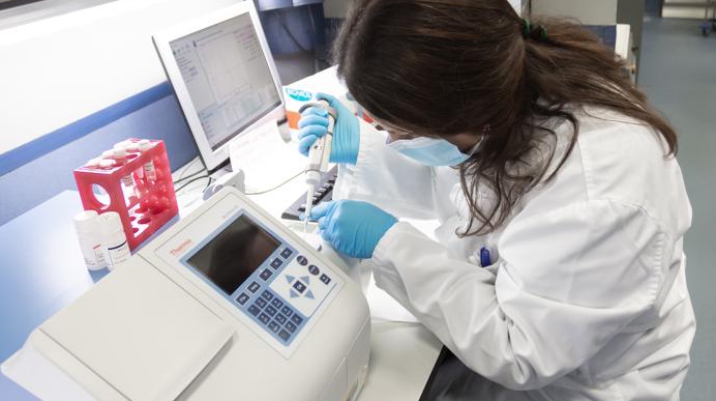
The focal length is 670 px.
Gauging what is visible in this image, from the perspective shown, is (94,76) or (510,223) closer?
(510,223)

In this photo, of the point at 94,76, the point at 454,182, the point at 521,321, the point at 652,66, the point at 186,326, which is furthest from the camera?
the point at 652,66

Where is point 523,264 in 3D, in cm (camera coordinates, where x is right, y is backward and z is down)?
(25, -97, 10)

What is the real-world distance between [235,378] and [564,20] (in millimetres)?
875

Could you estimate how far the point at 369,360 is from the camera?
3.55 feet

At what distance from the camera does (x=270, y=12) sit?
7.12ft

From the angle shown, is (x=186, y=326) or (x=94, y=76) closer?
(x=186, y=326)

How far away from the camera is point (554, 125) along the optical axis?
1.04 m

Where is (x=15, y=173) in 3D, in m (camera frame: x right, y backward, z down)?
(-0.68, -1.39, -0.05)

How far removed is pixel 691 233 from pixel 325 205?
6.90 ft

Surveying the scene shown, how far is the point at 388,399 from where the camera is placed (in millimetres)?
1004

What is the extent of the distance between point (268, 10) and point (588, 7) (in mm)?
1174

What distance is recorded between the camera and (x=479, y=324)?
3.22ft

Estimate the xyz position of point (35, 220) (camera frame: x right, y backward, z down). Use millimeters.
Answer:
(-503, -1095, 32)

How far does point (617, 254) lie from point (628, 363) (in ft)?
0.87

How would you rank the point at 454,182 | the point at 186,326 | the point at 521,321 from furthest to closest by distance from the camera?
1. the point at 454,182
2. the point at 521,321
3. the point at 186,326

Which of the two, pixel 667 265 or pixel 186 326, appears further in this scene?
pixel 667 265

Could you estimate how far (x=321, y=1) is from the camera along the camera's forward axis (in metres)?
2.33

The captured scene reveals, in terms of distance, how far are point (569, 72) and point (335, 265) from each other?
51 centimetres

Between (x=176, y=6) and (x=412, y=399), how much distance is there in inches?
55.8

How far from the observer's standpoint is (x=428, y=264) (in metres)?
1.05

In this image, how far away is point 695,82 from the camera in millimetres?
4619

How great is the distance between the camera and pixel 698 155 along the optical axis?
346cm
